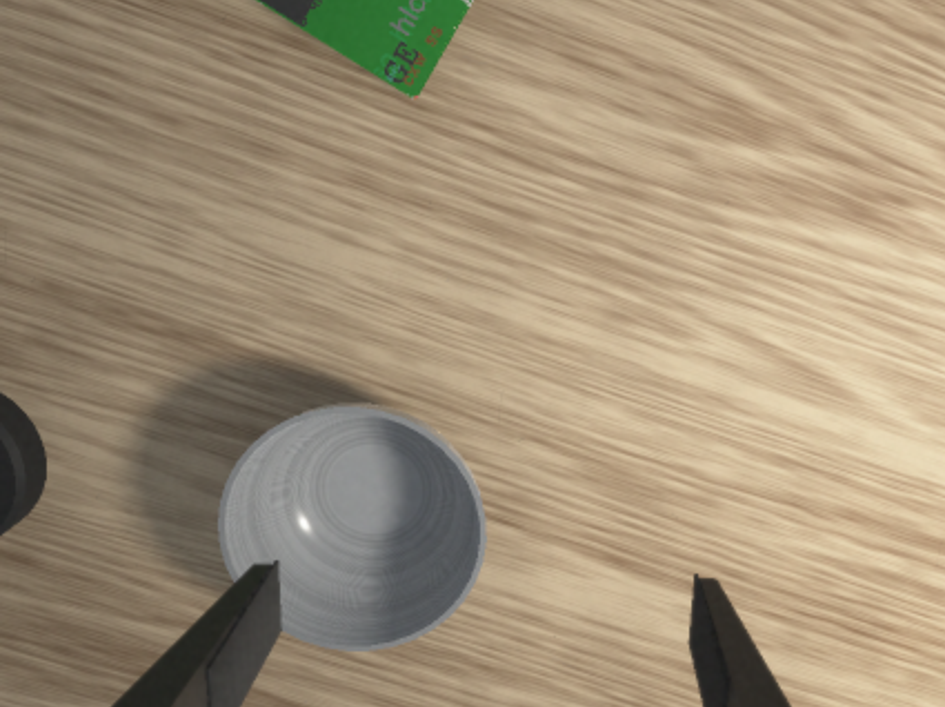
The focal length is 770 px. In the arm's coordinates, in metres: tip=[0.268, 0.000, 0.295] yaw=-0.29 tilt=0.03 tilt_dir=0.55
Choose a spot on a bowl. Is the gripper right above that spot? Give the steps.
Bowl: pixel (356, 525)
Spot straight below the gripper: (527, 283)
Error right in the picture: about -0.087 m
Error up in the picture: about -0.136 m
Picture right, in the arm's axes = (cos(yaw), sin(yaw)) = (cos(-0.29), sin(-0.29)) = (0.958, -0.286)
Picture up, in the arm's axes = (-sin(yaw), cos(yaw)) = (0.286, 0.958)
Move = error right * picture right + error up * picture up = -0.087 * (0.958, -0.286) + (-0.136) * (0.286, 0.958) = (-0.122, -0.105) m
Goal = tip + move = (0.268, 0.000) + (-0.122, -0.105) = (0.146, -0.105) m
Length of the move = sqrt((-0.122)^2 + (-0.105)^2) = 0.161 m
Lined up (within 0.02 m)? 0.161 >= 0.02, so no
